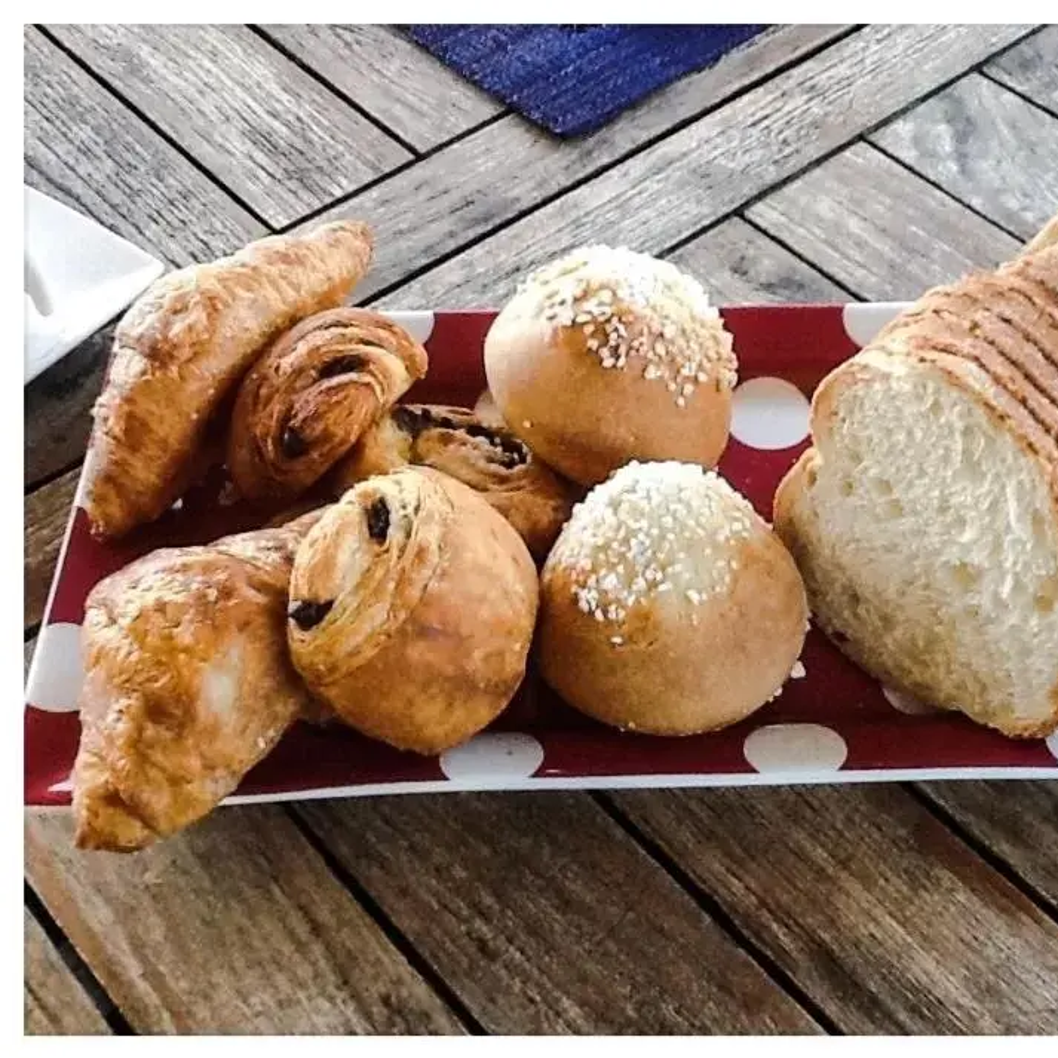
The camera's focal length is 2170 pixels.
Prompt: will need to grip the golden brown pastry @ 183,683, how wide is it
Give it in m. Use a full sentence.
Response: The real-world width of the golden brown pastry @ 183,683 is close to 0.062 meters.

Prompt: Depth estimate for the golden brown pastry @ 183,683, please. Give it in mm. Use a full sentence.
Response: The range from the camera to the golden brown pastry @ 183,683 is 604 millimeters.

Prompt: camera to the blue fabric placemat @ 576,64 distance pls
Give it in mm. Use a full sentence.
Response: Seen from the camera, the blue fabric placemat @ 576,64 lies at a depth of 933 millimeters.

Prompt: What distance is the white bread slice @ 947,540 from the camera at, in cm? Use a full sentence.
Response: Relative to the camera, the white bread slice @ 947,540 sits at a depth of 66.3 centimeters.

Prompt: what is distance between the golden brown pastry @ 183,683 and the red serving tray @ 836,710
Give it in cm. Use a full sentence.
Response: Going straight from the golden brown pastry @ 183,683 to the red serving tray @ 836,710 covers 20.1 centimeters.

